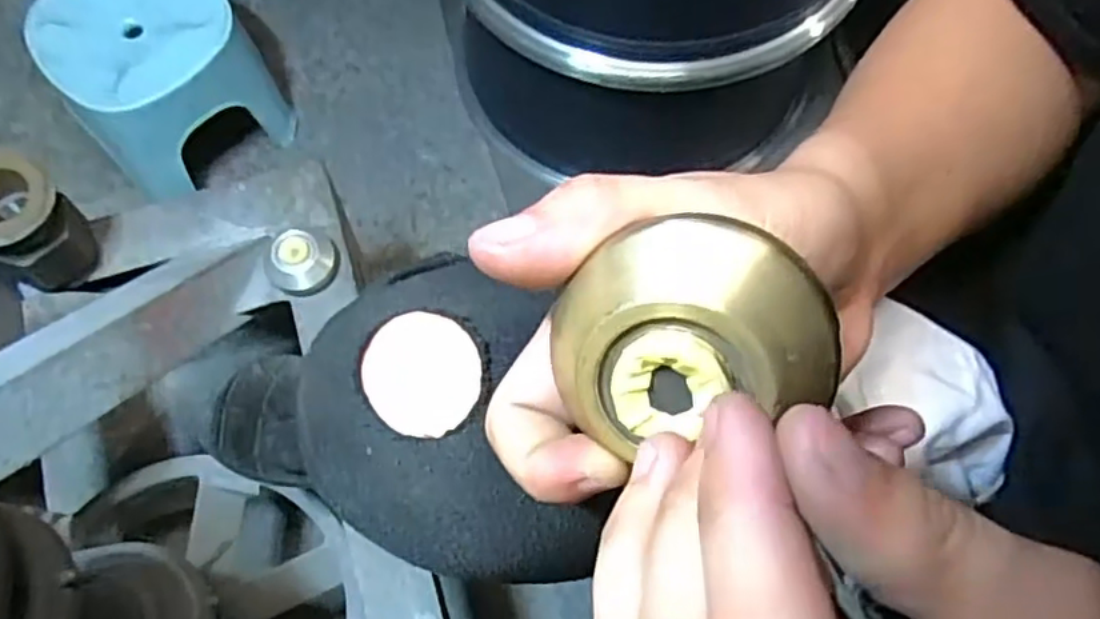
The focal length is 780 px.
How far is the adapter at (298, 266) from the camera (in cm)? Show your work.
Endpoints: (266, 263), (340, 263)
Real size ≈ 6.4 cm
Size in the image = 340 - 266 = 74 px
Distance from the camera = focal length × real size / size in the image = 780 × 6.4 / 74 = 67.5 cm
